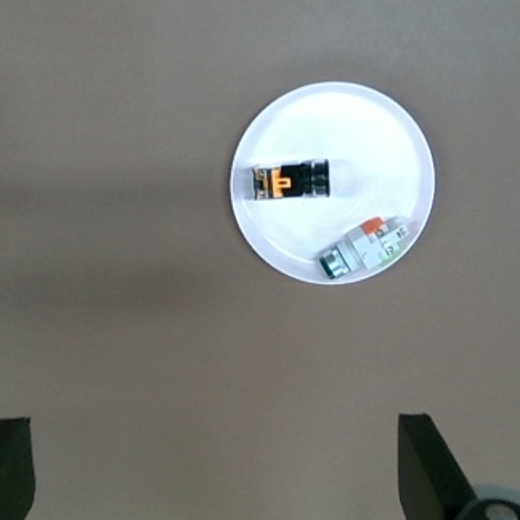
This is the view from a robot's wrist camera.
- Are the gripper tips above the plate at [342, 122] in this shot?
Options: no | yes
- no
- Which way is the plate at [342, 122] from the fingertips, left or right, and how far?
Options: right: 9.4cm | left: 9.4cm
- right: 9.4cm
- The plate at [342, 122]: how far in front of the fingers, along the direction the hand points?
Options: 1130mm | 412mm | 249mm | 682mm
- 412mm
